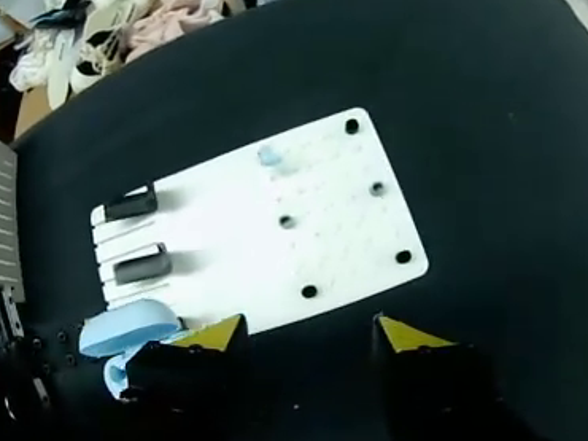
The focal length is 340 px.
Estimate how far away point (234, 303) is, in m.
0.27
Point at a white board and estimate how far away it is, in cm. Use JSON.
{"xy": [245, 263], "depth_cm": 27.6}
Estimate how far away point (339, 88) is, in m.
0.32
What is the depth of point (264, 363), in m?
0.26
